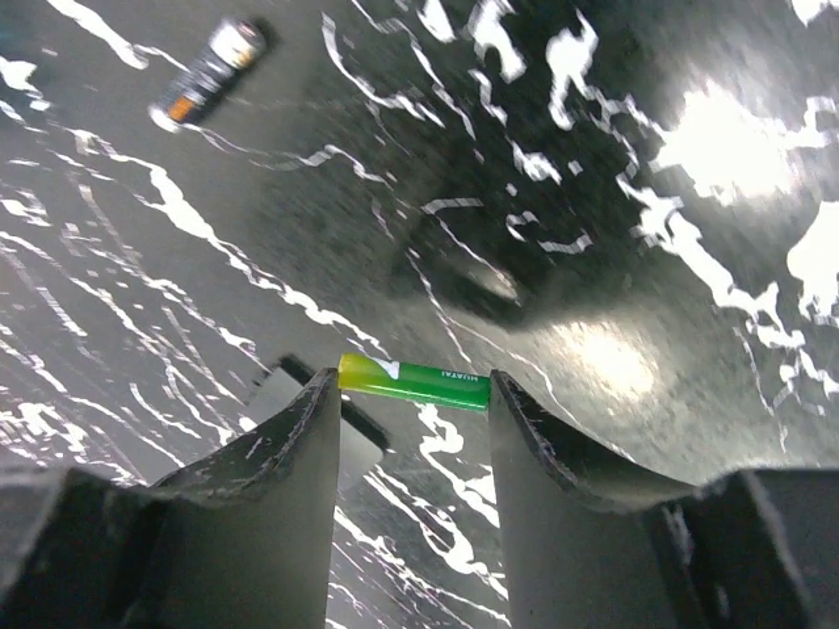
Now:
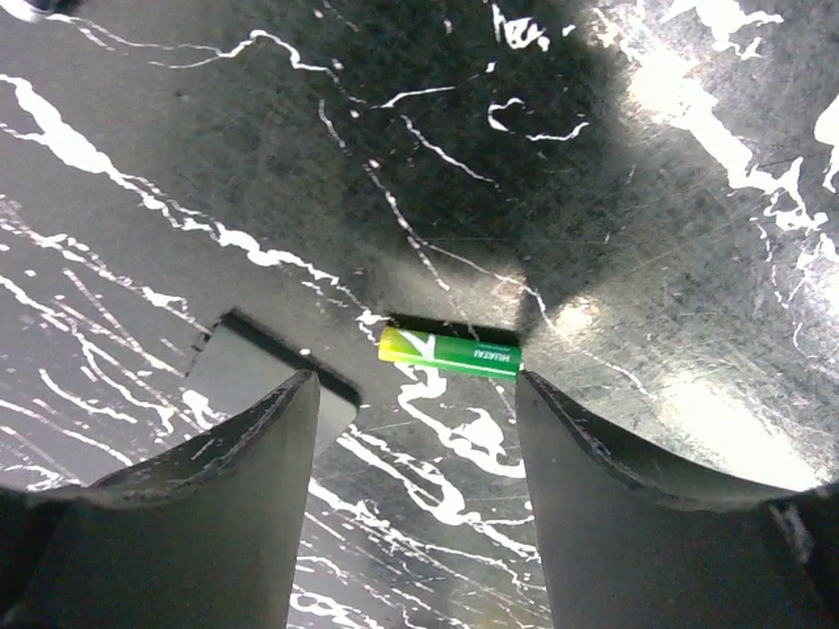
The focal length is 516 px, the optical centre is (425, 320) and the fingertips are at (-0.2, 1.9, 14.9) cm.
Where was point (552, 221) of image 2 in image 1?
[559, 314]
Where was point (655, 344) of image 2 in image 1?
[650, 429]
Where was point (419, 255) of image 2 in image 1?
[446, 329]
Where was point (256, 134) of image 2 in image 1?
[324, 221]
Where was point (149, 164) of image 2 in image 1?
[240, 235]
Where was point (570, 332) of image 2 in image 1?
[574, 411]
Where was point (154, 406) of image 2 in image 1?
[216, 426]
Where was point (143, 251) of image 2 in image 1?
[226, 300]
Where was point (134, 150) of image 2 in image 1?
[231, 224]
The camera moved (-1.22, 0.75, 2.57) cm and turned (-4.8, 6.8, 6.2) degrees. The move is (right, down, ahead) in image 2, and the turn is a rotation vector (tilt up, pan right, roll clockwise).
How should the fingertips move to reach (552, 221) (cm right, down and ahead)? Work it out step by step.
Match in image 1: (559, 314)
Lens distortion: small
Without the rotation = (559, 314) rotated by (4.8, -6.8, -6.2) degrees = (492, 260)
Parallax in x = 492 - 552 = -60 px
Pixels from centre = 492 - 425 = 67 px
Depth = (focal length * move right - pixels from centre * move ahead) / parallax = (516 * (-1.22) - 67 * 2.57) / (-60) = (-629.52 - 172.19) / (-60) = -801.71 / (-60) = 13.4 cm
Right of the camera = (x - centre x) * depth / focal length = (552 - 425) * 13.4 / 516 = 3.3 cm
Down from the camera = (y - centre y) * depth / focal length = (221 - 320) * 13.4 / 516 = -2.6 cm
Offset = (right, down, depth) - fingertips = (3.3, -2.6, 13.4) - (-0.2, 1.9, 14.9) = (3.5, -4.5, -1.5) cm
Between the fingers? no
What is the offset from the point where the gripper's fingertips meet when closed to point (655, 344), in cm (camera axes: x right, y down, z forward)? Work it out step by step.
Match in image 1: (650, 429)
Lens distortion: small
Without the rotation = (650, 429) rotated by (4.8, -6.8, -6.2) degrees = (586, 361)
Parallax in x = 586 - 655 = -69 px
Pixels from centre = 586 - 425 = 161 px
Depth = (focal length * move right - pixels from centre * move ahead) / parallax = (516 * (-1.22) - 161 * 2.57) / (-69) = (-629.52 - 413.77) / (-69) = -1043.29 / (-69) = 15.1 cm
Right of the camera = (x - centre x) * depth / focal length = (655 - 425) * 15.1 / 516 = 6.7 cm
Down from the camera = (y - centre y) * depth / focal length = (344 - 320) * 15.1 / 516 = 0.7 cm
Offset = (right, down, depth) - fingertips = (6.7, 0.7, 15.1) - (-0.2, 1.9, 14.9) = (6.9, -1.2, 0.2) cm
Between the fingers? no
